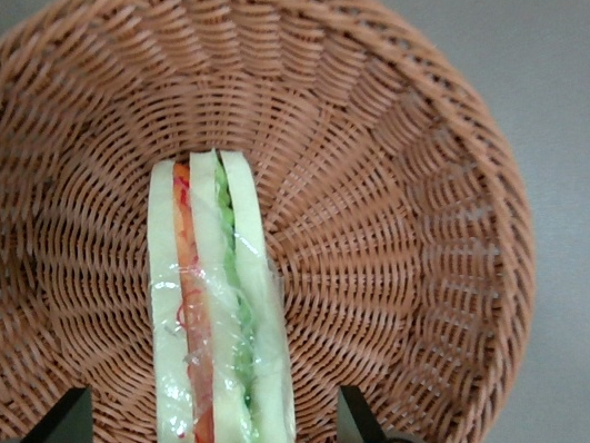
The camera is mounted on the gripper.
How far is the surface at column 556, row 3 from me, looking through this camera? Tell me briefly.
=> Depth: 23 cm.
How far is the surface at column 47, row 230 from me, looking through this camera? Tell me briefly.
=> Depth: 23 cm.
How far is the surface at column 540, row 7 from me, looking through this camera? Tell me briefly.
=> Depth: 23 cm.
How far is the surface at column 193, row 367 from me, looking through this camera? Tell me briefly.
=> Depth: 16 cm.
How far is the surface at column 555, row 237 from me, looking through this camera? Tell me briefly.
=> Depth: 25 cm.
How far is the surface at column 180, row 179 from me, looking through this camera? Tell me briefly.
=> Depth: 19 cm.
How much distance separates the camera from the surface at column 248, row 5? Answer in a sentence.
=> It's roughly 18 cm from the lens.
Determine the distance from the surface at column 47, row 230 to the surface at column 193, row 367. Tell me briefly.
=> Around 14 cm.
